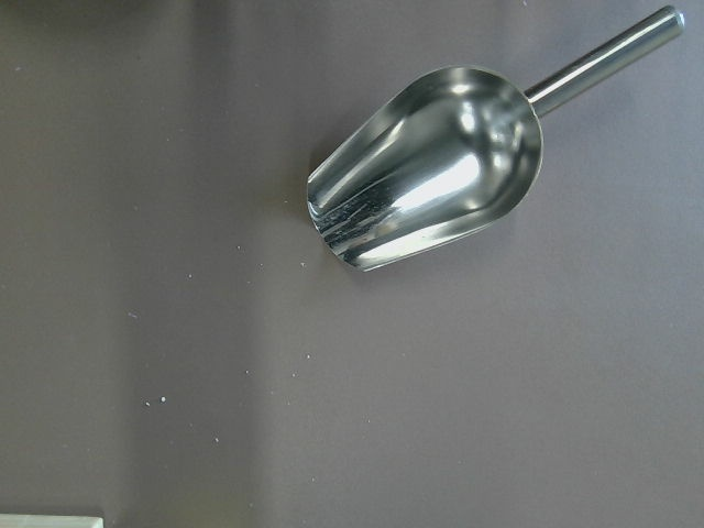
### Between pixel (627, 182) and the shiny scoop seen at (430, 176), what's the distance?
From pixel (627, 182) to the shiny scoop seen at (430, 176) it is 140 mm.

### what is distance of pixel (627, 182) to the camera
The depth of pixel (627, 182) is 344 mm.

### Check whether the distance from the camera to the shiny scoop seen at (430, 176) is below 200 mm. (Y/N)
N

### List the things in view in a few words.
Metal scoop, small white specks, grey-brown surface, edge of a pale object

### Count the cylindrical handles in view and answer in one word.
One

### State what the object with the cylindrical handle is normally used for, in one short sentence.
It is used to scoop up and transfer loose dry goods such as grain, flour or ice.

